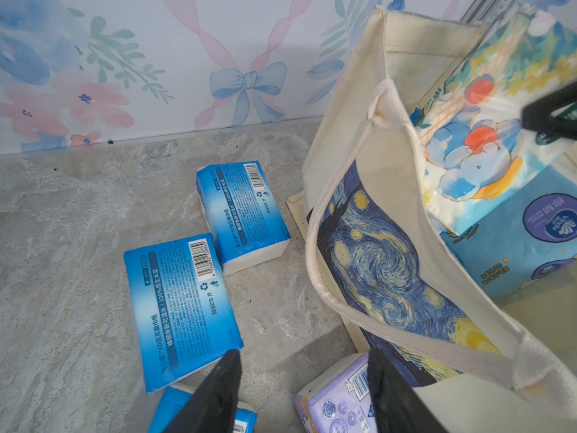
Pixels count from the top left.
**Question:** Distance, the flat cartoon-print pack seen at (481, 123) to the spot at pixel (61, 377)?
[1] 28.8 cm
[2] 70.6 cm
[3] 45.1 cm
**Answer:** 3

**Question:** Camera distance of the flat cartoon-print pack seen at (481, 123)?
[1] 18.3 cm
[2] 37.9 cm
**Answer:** 1

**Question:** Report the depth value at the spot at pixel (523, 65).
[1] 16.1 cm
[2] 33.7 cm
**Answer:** 1

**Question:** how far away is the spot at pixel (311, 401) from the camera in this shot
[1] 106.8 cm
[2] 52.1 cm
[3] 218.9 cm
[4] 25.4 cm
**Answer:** 4

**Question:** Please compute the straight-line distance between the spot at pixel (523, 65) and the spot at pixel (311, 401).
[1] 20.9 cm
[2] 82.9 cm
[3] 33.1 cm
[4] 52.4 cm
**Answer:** 3

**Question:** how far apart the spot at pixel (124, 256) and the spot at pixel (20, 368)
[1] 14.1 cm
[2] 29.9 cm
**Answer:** 1

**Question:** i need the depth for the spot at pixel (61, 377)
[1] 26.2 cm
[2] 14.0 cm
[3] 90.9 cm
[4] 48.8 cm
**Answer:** 1

